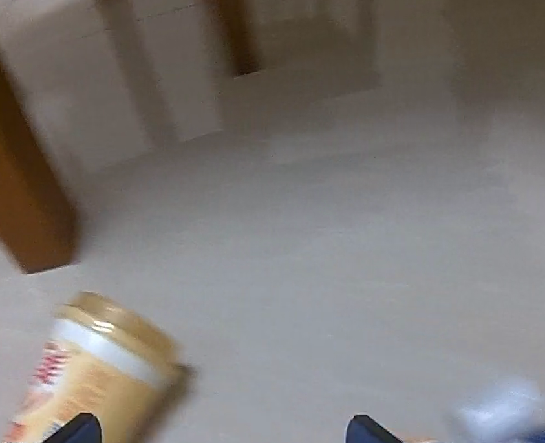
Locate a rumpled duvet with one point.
I don't see a rumpled duvet.

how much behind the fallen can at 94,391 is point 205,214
It's 14.6 cm farther away.

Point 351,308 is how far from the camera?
Roughly 28.8 cm from the viewpoint.

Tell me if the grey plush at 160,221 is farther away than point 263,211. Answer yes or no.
This image doesn't seem to have a grey plush in it.

